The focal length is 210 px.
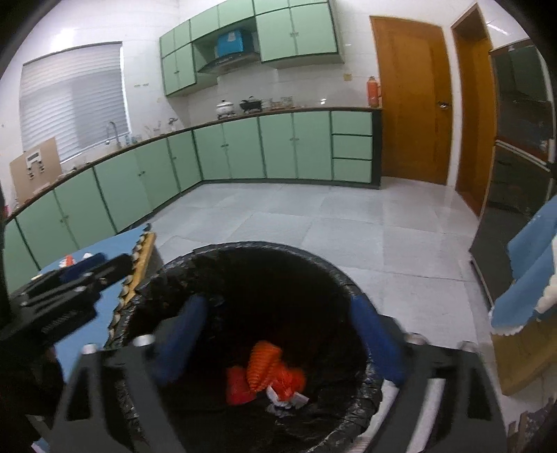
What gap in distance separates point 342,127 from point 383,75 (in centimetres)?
99.1

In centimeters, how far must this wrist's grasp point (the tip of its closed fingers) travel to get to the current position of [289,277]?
21.1

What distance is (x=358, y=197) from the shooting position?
1782 millimetres

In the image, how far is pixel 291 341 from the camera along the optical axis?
0.381 meters

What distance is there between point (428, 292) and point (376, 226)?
630 mm

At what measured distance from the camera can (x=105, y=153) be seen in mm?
1499

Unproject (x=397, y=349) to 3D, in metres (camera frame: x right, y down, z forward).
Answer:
(0.045, 0.043, 0.065)

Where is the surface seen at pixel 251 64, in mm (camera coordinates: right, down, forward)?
(-352, -2221, 2072)

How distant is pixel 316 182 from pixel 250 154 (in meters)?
0.786

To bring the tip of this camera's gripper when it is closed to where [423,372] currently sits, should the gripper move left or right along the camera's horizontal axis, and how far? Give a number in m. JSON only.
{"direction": "right", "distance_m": 0.048}

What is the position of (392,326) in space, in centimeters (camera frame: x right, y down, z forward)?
(4.9, 3.9, 7.8)

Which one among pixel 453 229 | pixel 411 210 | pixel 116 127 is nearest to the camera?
pixel 453 229

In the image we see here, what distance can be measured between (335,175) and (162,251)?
1684mm

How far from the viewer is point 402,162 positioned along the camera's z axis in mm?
2130

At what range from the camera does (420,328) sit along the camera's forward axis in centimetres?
68.6

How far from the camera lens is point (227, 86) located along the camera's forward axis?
233.8cm

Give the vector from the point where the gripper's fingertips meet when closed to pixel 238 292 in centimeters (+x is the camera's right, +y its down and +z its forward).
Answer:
(-7.3, 6.0, 23.5)

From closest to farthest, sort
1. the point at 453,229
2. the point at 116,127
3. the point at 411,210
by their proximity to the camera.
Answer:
the point at 453,229 < the point at 411,210 < the point at 116,127

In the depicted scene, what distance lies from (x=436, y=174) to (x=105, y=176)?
11.635 ft

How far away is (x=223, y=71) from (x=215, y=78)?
18.9cm

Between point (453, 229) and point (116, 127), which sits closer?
point (453, 229)

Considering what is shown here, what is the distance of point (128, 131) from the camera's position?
75.67 inches

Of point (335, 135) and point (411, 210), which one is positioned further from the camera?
point (335, 135)

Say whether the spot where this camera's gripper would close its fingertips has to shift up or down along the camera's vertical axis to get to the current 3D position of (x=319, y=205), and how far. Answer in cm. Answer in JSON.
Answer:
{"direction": "up", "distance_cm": 30.3}

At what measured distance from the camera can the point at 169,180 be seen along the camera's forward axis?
2.146 m

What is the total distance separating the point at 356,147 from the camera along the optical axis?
1.762 m

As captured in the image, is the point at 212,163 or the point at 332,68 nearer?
the point at 332,68
